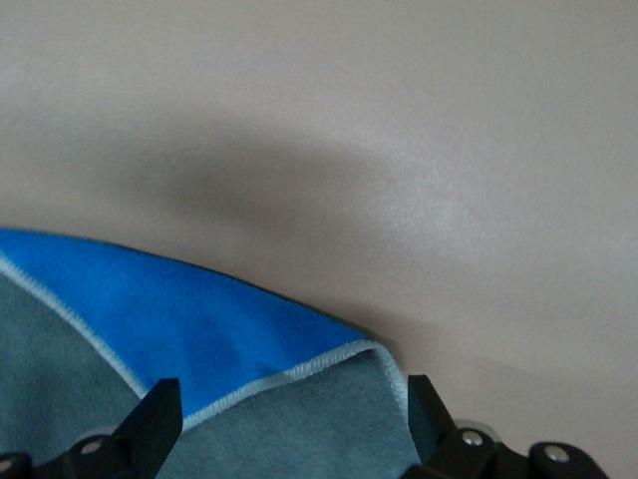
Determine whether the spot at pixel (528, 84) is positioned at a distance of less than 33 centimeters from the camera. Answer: yes
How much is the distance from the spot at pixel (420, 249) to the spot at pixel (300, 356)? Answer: 7.4 centimeters
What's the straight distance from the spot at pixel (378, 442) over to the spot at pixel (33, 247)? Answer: 19.0 centimeters
